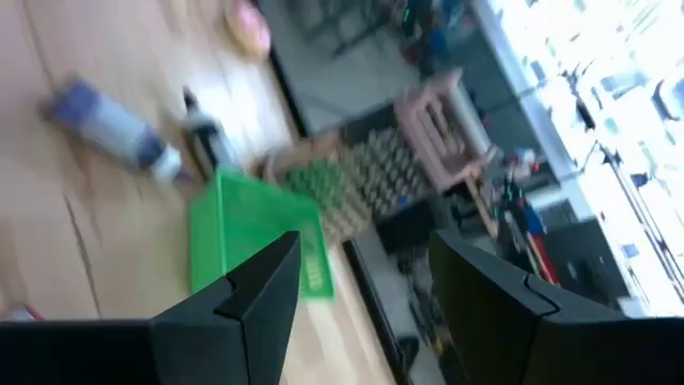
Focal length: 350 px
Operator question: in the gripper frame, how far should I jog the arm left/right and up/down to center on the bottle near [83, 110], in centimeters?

Left 20 centimeters, then up 2 centimeters

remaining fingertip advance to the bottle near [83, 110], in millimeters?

157 millimeters

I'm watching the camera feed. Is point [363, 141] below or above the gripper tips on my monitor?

Above

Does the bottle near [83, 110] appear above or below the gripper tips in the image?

Above

